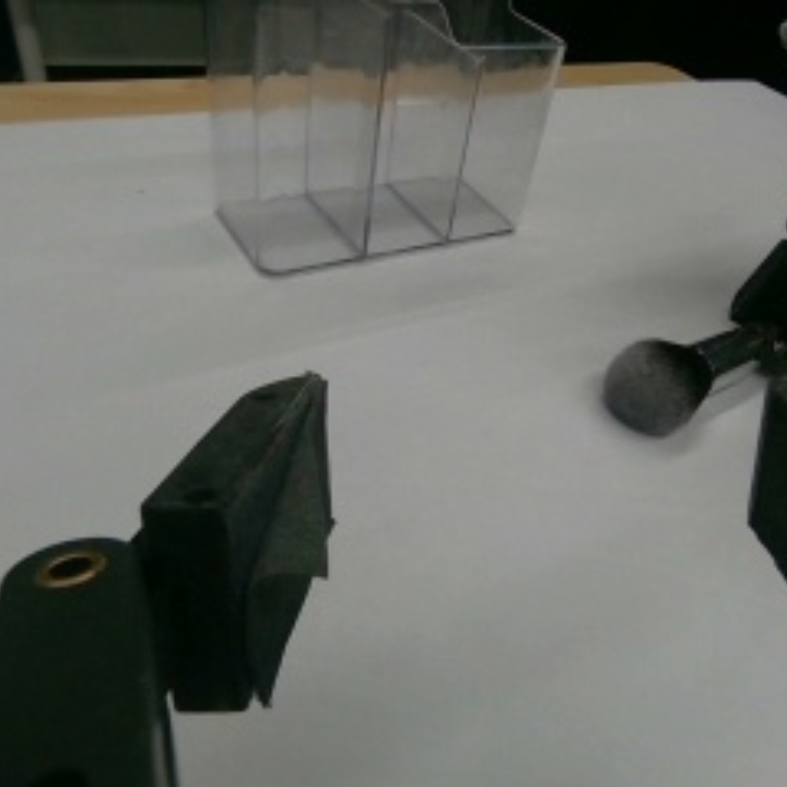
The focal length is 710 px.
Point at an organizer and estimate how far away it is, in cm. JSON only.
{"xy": [382, 93], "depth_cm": 24.8}
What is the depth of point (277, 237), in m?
0.266
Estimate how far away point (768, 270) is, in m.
0.297
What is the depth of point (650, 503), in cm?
22.5
